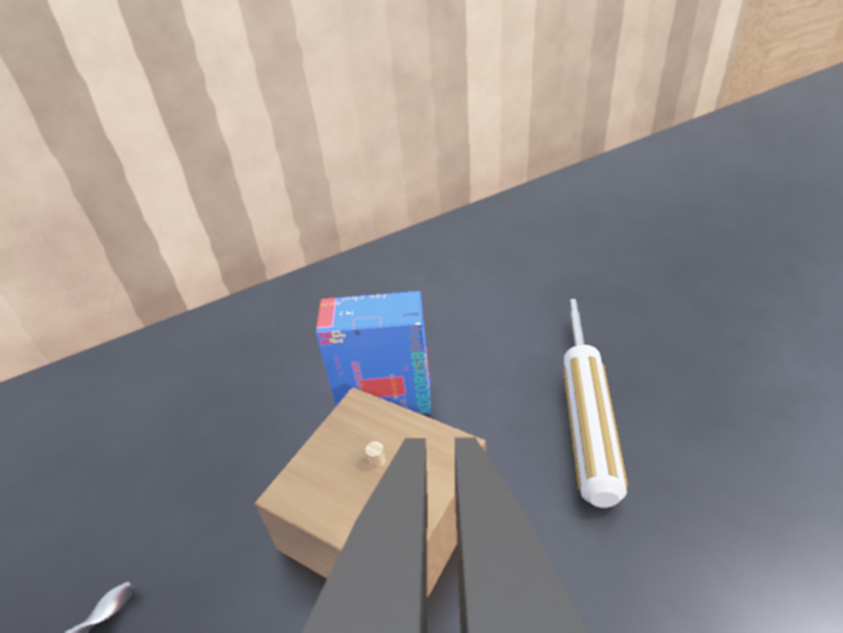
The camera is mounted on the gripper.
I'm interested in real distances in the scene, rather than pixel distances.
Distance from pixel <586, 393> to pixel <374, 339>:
3.7 inches
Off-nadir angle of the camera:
49°
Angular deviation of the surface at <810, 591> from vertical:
90°
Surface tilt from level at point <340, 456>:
0°
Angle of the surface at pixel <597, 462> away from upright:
84°
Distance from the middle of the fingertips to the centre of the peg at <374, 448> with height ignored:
2.2 inches
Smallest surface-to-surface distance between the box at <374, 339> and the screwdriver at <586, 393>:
2.4 inches
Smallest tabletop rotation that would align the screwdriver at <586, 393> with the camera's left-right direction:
85°
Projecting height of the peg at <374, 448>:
0.3 inches
